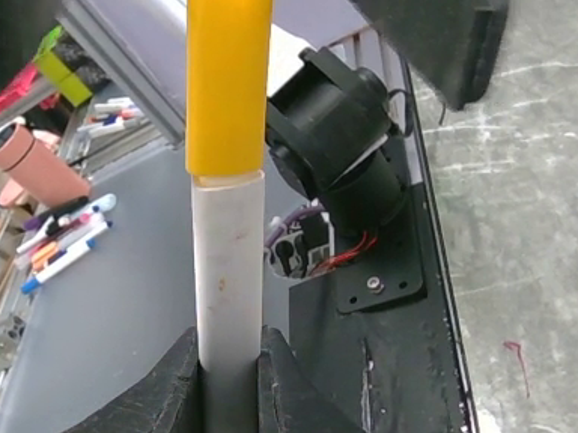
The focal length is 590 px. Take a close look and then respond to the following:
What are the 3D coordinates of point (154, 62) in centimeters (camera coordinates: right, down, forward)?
(-16.4, -18.6, 72.3)

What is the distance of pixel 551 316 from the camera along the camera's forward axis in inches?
14.91

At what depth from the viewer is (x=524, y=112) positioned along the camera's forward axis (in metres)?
0.507

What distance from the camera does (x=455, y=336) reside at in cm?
40.5

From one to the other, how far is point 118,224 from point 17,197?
1719mm

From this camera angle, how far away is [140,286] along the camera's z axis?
0.629 m

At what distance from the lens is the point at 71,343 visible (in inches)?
24.80

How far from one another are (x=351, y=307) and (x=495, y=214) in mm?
129

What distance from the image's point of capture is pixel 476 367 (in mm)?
382

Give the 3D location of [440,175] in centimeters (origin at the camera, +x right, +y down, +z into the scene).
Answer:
(12.6, -3.4, 51.0)

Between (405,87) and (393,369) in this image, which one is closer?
(393,369)

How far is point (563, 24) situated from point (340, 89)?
264 mm

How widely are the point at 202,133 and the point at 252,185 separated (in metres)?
0.013

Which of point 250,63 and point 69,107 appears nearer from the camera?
point 250,63

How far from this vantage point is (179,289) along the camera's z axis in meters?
0.589

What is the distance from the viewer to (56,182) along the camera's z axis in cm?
79.1

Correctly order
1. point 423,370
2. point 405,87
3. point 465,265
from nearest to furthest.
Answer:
point 423,370 < point 465,265 < point 405,87

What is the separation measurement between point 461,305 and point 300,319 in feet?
0.420

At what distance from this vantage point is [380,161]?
467 millimetres

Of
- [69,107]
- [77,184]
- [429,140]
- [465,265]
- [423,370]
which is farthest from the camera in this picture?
[69,107]

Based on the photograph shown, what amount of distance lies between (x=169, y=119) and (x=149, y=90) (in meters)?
0.045

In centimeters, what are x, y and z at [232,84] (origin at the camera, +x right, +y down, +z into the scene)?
(-0.8, -1.9, 8.7)

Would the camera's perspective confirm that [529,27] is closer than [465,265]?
No
